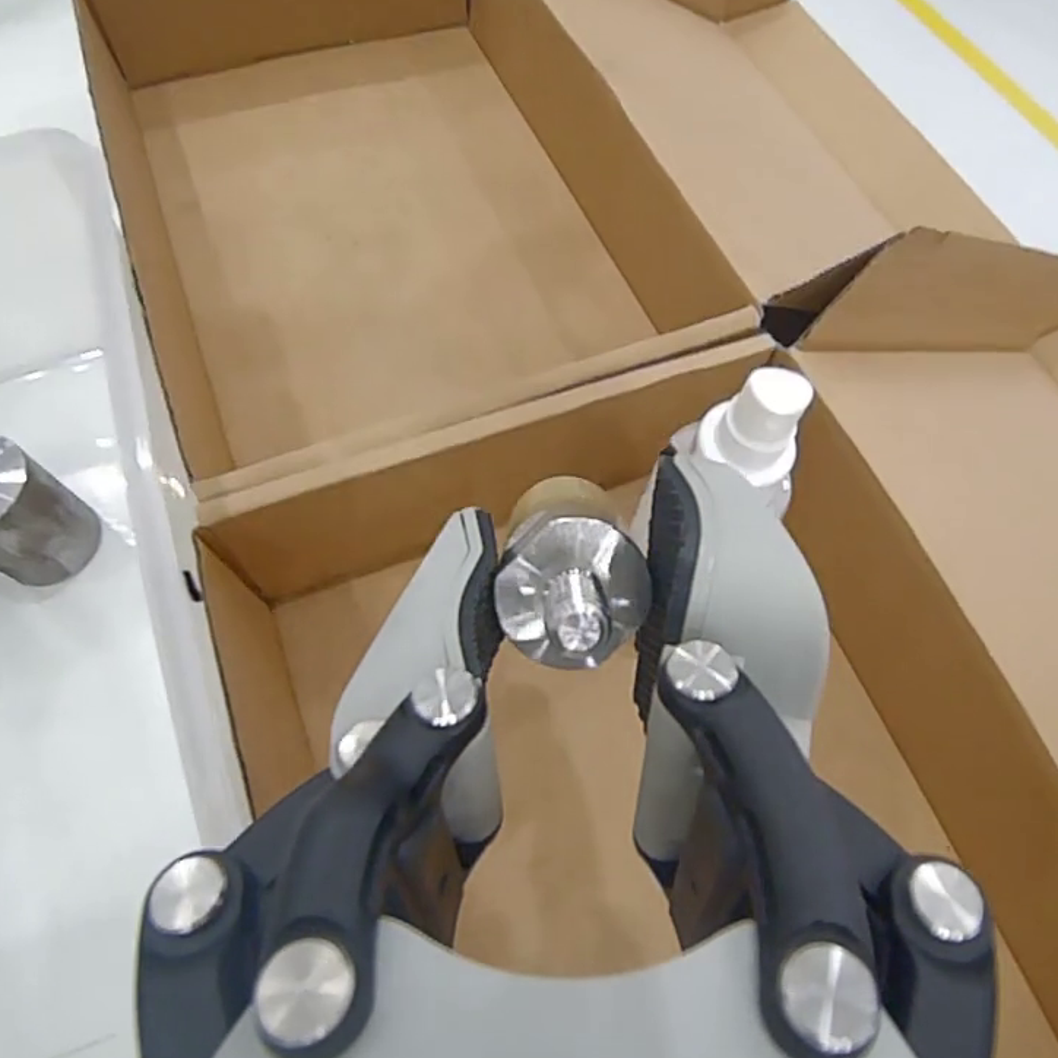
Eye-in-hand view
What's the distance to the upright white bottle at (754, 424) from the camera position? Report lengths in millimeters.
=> 165 mm.
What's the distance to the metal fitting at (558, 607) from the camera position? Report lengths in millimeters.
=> 112 mm.
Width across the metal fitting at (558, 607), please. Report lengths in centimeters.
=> 2.5 cm.
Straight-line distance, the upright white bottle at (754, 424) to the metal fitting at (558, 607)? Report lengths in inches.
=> 3.0 in.
